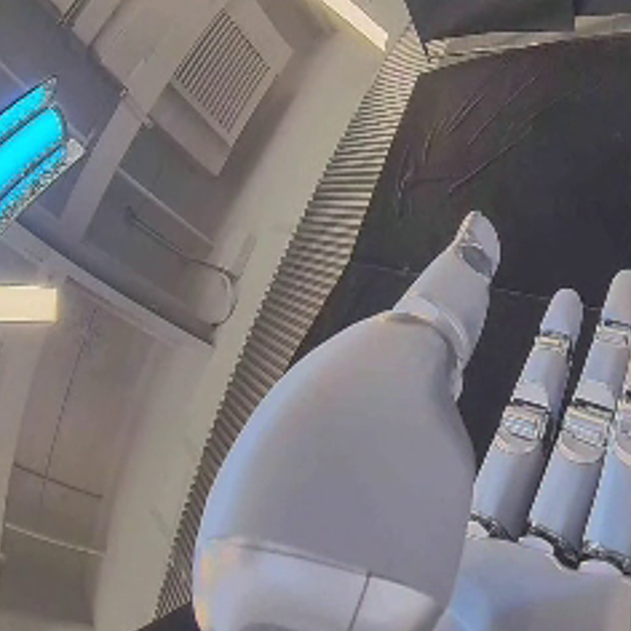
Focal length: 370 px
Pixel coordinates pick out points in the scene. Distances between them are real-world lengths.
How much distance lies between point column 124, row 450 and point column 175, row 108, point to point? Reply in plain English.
Just about 5.7 feet.
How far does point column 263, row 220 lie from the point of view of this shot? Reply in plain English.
Its depth is about 7.6 feet.
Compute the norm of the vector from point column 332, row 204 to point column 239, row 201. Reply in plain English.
Roughly 3.3 feet in a straight line.
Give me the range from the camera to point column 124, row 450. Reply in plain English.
About 7.5 feet.
